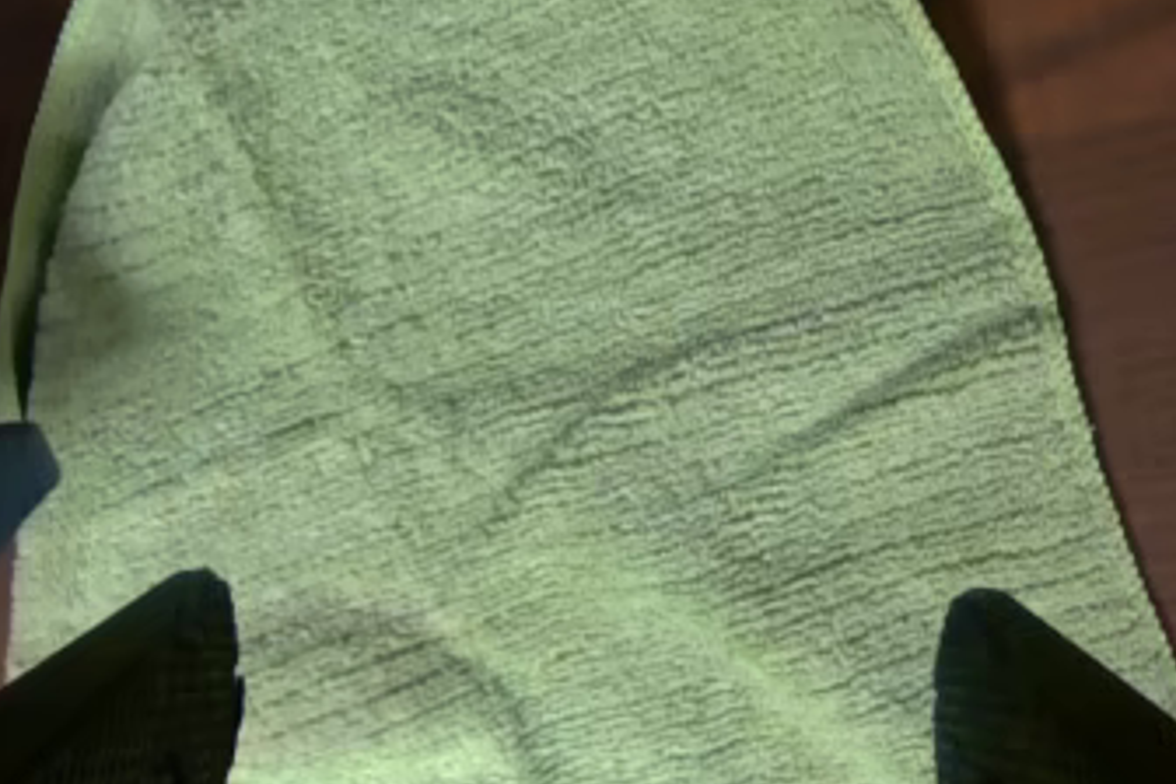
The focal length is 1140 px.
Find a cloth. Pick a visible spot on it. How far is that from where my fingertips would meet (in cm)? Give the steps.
Where the fingertips would meet: pixel (582, 671), depth ≈ 9.5 cm
Cloth: pixel (530, 327), depth ≈ 24.5 cm
Forward = object depth - fingertip depth = 24.5 - 9.5 = 15.0 cm
Right of the fingertips ≈ -1.2 cm
Down from the fingertips ≈ -1.9 cm
Straight-line distance = √(forward² + right² + down²) = √(15.0² + (-1.2)² + (-1.9)²) = 15.2 cm
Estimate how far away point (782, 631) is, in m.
0.234
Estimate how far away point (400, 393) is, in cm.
25.8
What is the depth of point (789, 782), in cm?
24.1
